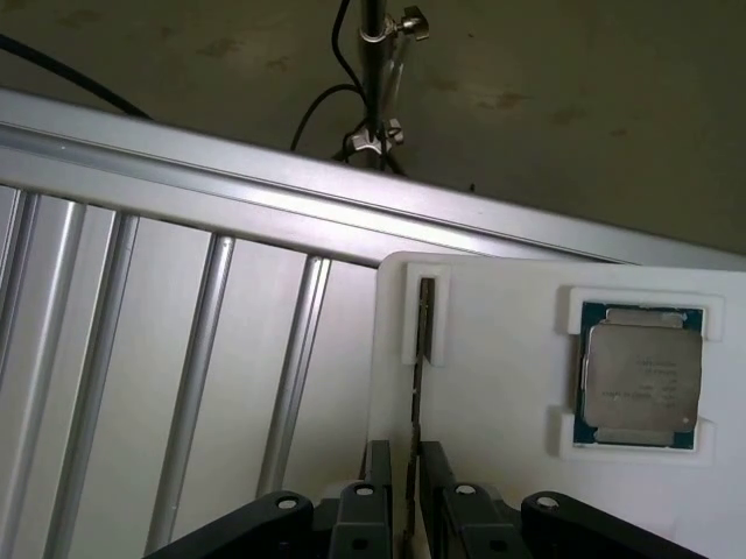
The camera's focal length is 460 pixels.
The physical width of the silver processor chip comes out to 42 mm.
From where the picture was taken, the silver processor chip is about 166 mm away.
